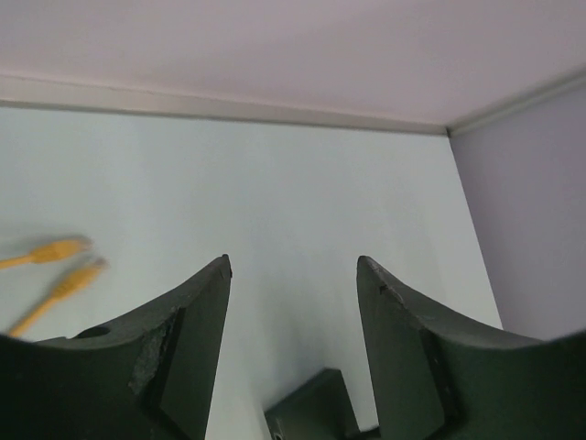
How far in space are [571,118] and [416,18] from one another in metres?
0.564

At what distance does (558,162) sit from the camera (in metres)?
0.731

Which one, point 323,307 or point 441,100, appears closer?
point 323,307

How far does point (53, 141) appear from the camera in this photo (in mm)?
295

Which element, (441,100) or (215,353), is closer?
(215,353)

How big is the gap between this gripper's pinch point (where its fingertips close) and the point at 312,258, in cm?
31.1

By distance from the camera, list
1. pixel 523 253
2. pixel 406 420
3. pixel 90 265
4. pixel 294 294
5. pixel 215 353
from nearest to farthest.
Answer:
pixel 406 420 < pixel 215 353 < pixel 90 265 < pixel 294 294 < pixel 523 253

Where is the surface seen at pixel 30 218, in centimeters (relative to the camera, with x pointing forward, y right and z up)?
(27.4, -20.5, 0.3)

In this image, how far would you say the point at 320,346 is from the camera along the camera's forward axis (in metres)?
0.436

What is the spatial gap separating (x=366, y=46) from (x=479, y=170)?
0.598 metres

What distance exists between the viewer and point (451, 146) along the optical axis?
2.878 ft

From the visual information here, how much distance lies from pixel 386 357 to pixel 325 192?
40.7 cm

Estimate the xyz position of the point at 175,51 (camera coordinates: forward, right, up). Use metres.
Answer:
(0.298, -0.101, 0.144)

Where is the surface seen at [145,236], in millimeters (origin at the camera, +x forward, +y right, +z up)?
(328, -139, -13)

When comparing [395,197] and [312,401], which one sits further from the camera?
[395,197]

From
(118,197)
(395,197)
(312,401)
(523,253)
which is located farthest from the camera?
(523,253)

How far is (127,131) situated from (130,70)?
0.187 ft

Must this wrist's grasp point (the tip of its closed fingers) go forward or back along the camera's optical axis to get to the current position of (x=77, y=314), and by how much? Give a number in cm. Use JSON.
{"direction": "forward", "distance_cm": 13.1}

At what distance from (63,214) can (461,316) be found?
1.010ft

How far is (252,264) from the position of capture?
0.397 m

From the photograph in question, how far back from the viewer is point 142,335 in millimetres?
72

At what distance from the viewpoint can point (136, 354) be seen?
0.064 meters

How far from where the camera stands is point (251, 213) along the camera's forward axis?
412 mm

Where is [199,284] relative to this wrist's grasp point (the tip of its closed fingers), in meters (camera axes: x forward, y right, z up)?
(-0.038, -0.028, -0.002)

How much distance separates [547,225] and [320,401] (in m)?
0.660

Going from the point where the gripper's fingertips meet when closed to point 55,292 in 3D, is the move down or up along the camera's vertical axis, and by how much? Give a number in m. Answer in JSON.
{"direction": "down", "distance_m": 0.035}

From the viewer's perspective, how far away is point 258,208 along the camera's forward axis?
41.9 cm
